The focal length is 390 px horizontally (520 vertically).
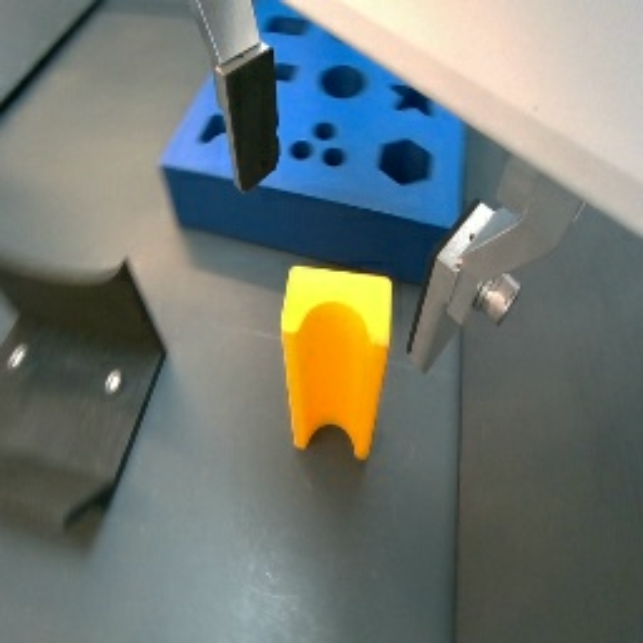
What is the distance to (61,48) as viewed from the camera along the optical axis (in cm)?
49.2

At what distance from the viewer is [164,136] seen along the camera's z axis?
1.328 ft

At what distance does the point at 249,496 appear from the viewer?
23.9 cm

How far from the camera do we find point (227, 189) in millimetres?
303

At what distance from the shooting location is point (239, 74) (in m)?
0.126

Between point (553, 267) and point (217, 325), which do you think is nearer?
point (553, 267)

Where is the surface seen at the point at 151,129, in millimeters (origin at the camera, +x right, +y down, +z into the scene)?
(-171, -152, 410)

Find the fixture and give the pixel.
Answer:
(66, 403)

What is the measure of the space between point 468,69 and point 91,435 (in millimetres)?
265

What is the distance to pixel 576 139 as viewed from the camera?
62 mm

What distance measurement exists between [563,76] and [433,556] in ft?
0.684

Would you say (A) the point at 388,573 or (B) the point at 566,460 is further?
(A) the point at 388,573

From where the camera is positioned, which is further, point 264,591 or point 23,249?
point 23,249

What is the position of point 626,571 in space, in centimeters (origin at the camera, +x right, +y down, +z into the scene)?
(12.5, 7.5, 15.6)

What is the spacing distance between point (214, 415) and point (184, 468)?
0.031 meters

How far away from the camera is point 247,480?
0.244 m

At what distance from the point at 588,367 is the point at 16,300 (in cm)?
36.0

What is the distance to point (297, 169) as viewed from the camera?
0.973ft
